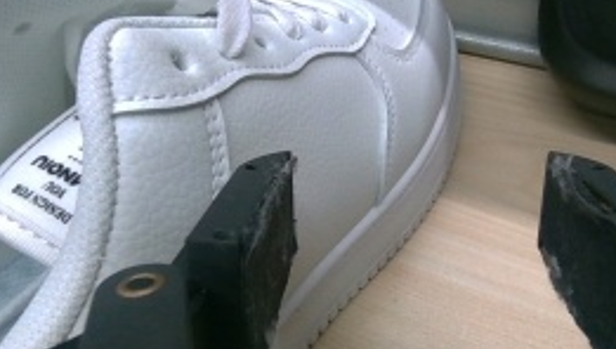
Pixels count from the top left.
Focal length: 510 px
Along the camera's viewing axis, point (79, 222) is 9 cm out.
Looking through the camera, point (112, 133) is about 9 cm away.
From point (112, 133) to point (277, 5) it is 9 cm.
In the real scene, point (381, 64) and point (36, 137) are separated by 10 cm, point to point.
